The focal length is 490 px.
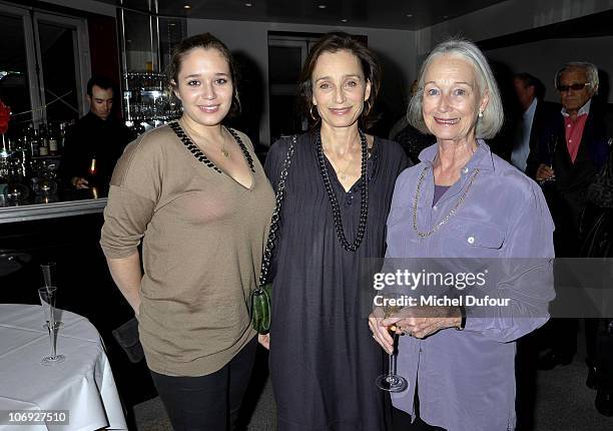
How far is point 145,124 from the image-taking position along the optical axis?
7.62 meters

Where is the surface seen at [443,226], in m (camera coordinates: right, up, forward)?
(0.38, -0.03, 1.36)

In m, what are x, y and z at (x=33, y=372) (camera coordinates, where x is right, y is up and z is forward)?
(-0.80, -0.46, 1.42)

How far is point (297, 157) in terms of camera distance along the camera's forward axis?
5.63 feet

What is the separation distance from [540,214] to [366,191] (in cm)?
57

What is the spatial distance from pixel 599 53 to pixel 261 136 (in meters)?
6.17

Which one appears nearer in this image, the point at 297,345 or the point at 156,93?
the point at 297,345

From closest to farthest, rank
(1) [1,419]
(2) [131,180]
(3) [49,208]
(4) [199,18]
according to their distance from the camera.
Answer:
(1) [1,419] → (2) [131,180] → (3) [49,208] → (4) [199,18]

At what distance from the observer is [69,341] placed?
1.64 m

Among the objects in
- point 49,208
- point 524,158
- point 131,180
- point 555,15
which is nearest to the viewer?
point 131,180

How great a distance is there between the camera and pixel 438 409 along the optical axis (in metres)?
1.40

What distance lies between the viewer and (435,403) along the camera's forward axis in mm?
1405

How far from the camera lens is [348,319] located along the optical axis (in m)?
1.60

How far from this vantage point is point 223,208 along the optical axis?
1.52 meters

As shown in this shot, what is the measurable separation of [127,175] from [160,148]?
0.13 meters

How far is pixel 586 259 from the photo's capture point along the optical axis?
9.80 feet

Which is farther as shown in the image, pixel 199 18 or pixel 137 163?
pixel 199 18

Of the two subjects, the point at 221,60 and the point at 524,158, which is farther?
the point at 524,158

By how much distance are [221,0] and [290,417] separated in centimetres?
695

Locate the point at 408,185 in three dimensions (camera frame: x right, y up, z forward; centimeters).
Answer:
(32, 9, 155)

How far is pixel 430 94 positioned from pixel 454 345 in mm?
728

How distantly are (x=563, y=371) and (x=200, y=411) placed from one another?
268cm

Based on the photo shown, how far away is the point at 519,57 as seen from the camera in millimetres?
9680
